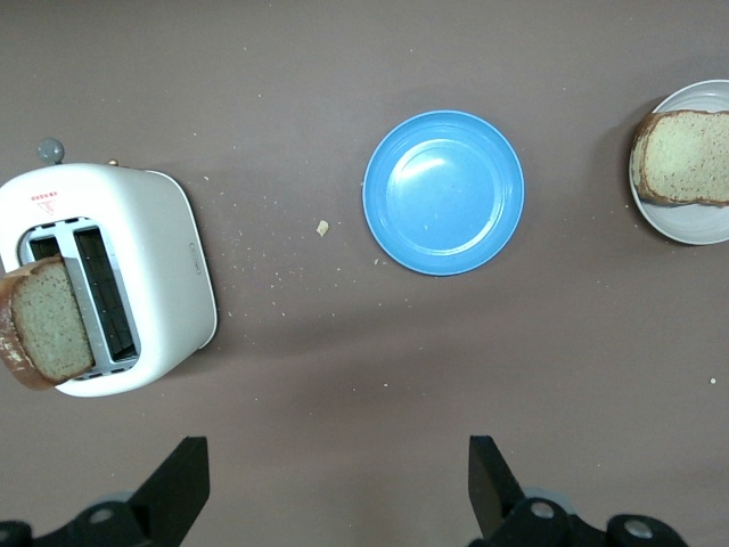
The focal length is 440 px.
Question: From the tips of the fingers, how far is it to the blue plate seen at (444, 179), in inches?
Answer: 17.4

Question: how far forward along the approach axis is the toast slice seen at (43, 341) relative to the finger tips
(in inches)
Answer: 7.9

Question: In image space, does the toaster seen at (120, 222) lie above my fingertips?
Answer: yes

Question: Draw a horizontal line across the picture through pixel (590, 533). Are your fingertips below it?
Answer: no

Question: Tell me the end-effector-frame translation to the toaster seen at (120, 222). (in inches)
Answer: left 8.6, up 3.6, forward 9.7

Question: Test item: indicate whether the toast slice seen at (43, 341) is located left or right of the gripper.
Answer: left

